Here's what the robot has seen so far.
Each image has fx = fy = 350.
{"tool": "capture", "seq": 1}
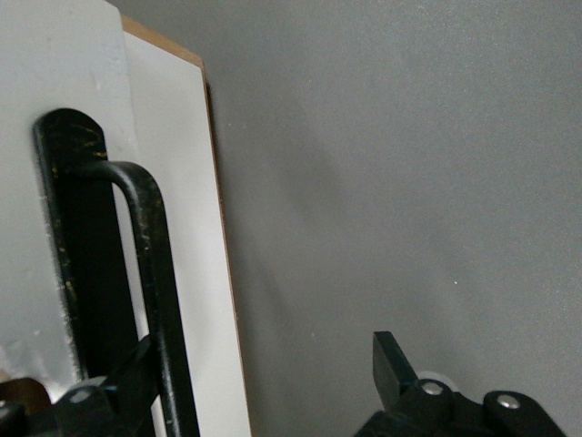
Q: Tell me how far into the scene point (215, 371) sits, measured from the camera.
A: 263 mm
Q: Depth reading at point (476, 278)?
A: 243 mm
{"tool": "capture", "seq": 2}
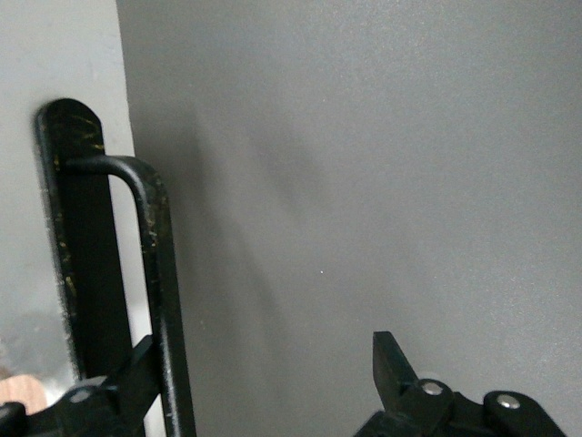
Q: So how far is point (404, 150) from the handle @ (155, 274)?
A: 194 mm
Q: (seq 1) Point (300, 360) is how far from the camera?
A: 293 mm
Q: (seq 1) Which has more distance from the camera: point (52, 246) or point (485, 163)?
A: point (485, 163)
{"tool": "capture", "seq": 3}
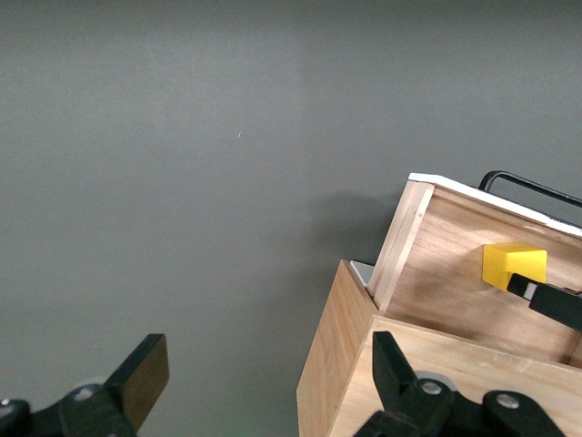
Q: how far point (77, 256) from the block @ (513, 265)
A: 625 mm
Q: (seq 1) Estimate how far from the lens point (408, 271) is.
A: 256 mm
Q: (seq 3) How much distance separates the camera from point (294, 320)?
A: 602 mm
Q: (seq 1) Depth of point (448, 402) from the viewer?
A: 99 mm
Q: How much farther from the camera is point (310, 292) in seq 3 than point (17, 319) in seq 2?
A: 462 mm
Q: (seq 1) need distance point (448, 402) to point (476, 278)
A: 166 mm
